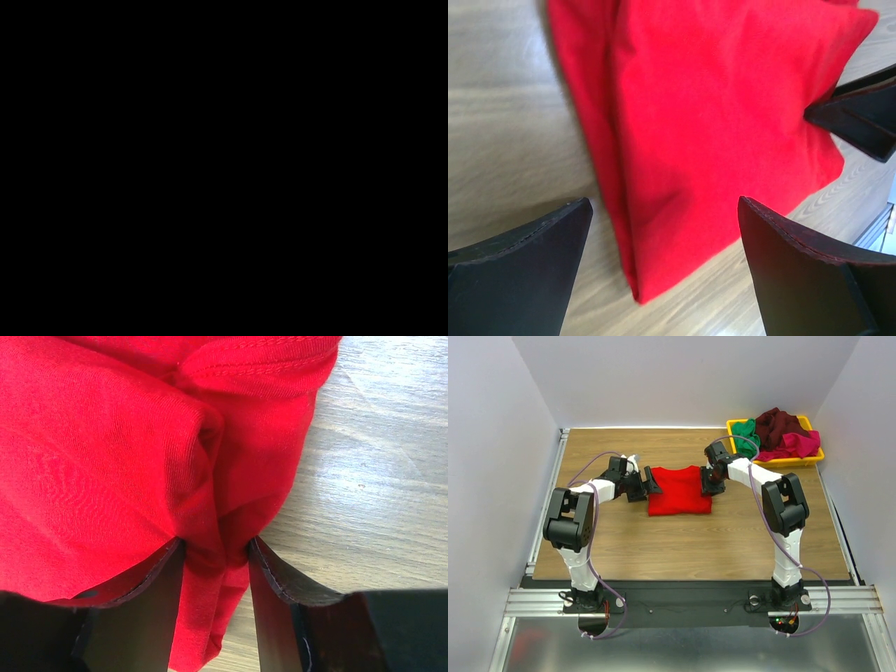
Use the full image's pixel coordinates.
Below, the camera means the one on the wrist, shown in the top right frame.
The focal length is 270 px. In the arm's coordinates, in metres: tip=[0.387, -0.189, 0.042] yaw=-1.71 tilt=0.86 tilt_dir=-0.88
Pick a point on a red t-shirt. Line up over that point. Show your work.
Red t-shirt: pixel (714, 125)
Going straight down, the gripper lands at: (651, 195)
Offset right in the image ≈ 0.050 m
Offset up in the image ≈ 0.036 m
Image right, in the arm's axes = (cos(yaw), sin(yaw)) = (cos(-1.71), sin(-1.71)) = (-0.139, -0.990)
Image up, in the arm's axes = (-sin(yaw), cos(yaw)) = (0.990, -0.139)
Move = offset right · image right + offset up · image up = 0.050 · (-0.139, -0.990) + 0.036 · (0.990, -0.139) = (0.029, -0.055) m
New position = tip + move = (0.387, -0.189) + (0.029, -0.055) = (0.416, -0.244) m
Distance to move = √(0.029² + (-0.055)²) = 0.062 m
Lined up before the move (within 0.02 m)? 0.062 ≥ 0.02, so no
